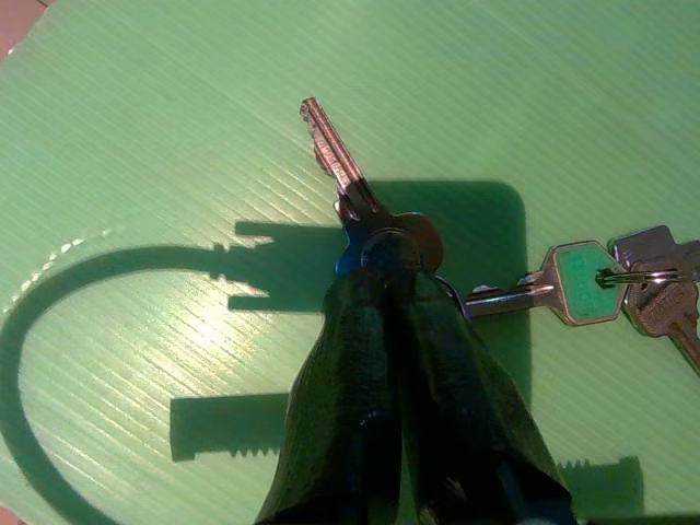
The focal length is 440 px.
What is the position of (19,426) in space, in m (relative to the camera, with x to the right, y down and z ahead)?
(-0.089, 0.044, 0.118)

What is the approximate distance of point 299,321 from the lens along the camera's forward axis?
4.91 inches

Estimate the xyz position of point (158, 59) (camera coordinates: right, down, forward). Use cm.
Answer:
(-5.8, -6.1, 13.1)

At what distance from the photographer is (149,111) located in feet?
0.425

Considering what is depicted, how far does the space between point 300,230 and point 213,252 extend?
0.084 feet

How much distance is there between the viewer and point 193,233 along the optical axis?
126 mm

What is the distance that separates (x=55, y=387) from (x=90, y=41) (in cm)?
10.1

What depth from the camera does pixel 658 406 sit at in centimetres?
13.0

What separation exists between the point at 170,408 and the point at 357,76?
0.112 m

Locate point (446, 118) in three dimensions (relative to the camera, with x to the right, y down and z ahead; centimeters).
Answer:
(3.0, -4.5, 13.6)

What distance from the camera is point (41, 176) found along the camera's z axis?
0.405 feet

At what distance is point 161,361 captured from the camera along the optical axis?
12.2 centimetres

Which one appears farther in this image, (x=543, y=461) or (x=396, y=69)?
(x=396, y=69)

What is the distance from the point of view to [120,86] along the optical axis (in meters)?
0.129

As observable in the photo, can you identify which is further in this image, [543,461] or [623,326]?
[623,326]

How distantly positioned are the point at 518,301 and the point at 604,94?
76mm

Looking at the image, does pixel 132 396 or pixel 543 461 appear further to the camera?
pixel 132 396

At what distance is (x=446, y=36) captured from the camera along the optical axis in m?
0.140

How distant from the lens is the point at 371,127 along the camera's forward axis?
0.435 ft

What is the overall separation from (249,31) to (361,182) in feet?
0.196

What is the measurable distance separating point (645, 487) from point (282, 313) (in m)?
0.117
